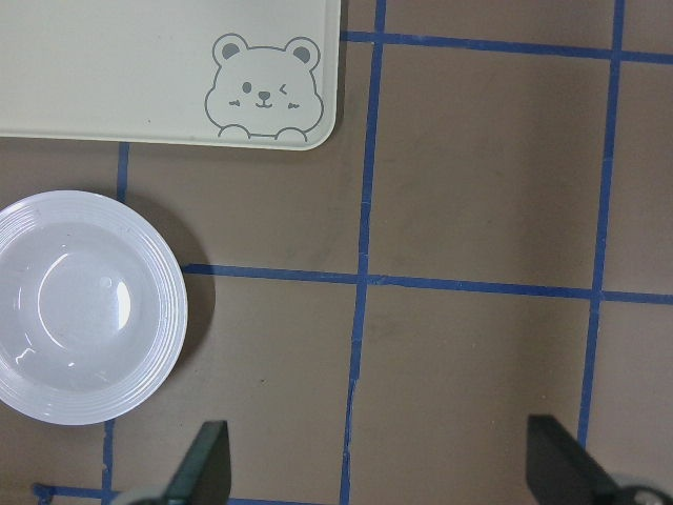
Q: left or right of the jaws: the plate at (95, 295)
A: Pretty sure it's left.
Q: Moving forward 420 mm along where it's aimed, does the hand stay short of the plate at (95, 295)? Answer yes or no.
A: No
